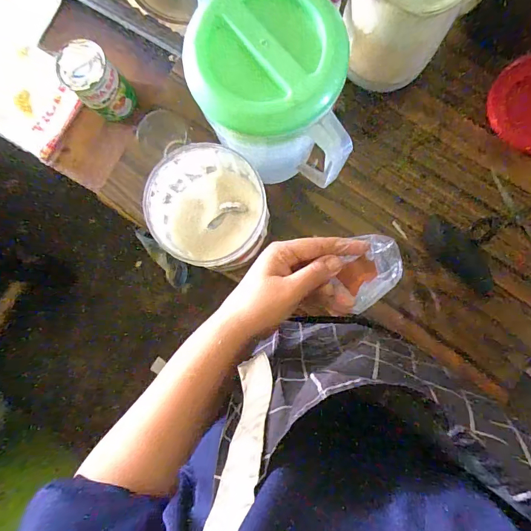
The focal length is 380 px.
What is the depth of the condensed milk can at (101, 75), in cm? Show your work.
Edge pixels: (63, 47), (130, 115)
Physical size ≈ 14.3 cm
Size in the image = √((130 − 63)² + (115 − 47)²) = 95 px
Depth = focal length × physical size ÷ size in the image = 380 × 14.3 ÷ 95 = 57.2 cm
